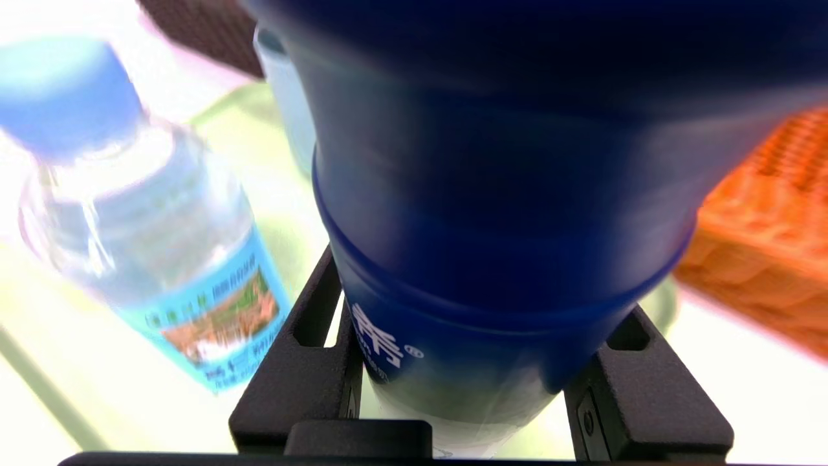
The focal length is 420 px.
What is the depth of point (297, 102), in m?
0.241
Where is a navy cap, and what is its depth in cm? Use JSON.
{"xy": [70, 104], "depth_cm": 9.9}
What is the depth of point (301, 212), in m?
0.304
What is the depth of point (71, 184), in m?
0.113
